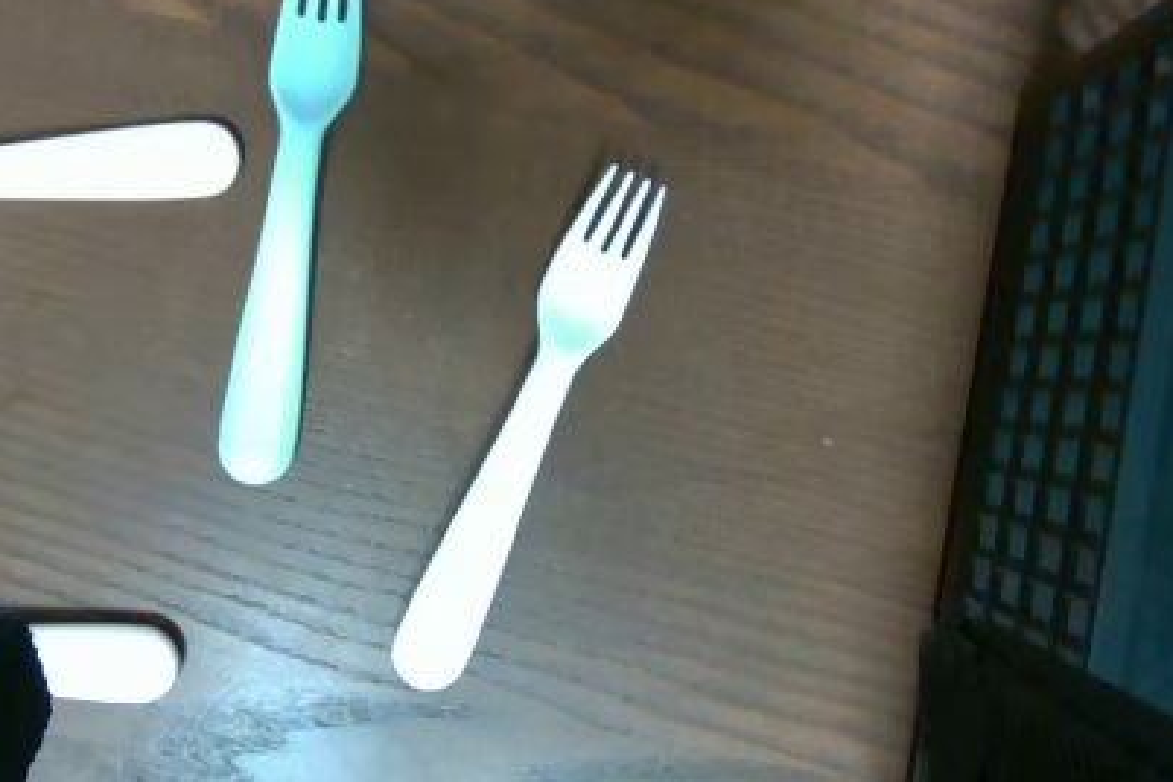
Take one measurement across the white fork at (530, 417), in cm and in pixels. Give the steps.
Actual span ≈ 16.6 cm
Edge pixels: (415, 688), (635, 173)
Span in the image = √((635 − 415)² + (688 − 173)²) = 560 px
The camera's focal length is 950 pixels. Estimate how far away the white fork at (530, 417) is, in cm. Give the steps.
Depth = focal length × actual span ÷ span in the image = 950 × 16.6 ÷ 560 = 28.2 cm
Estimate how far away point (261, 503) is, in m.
0.279
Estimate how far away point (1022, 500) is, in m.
0.252
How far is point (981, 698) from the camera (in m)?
0.085
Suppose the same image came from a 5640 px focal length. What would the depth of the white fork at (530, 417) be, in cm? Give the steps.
Depth = focal length × actual span ÷ span in the image = 5640 × 16.6 ÷ 560 = 167.2 cm
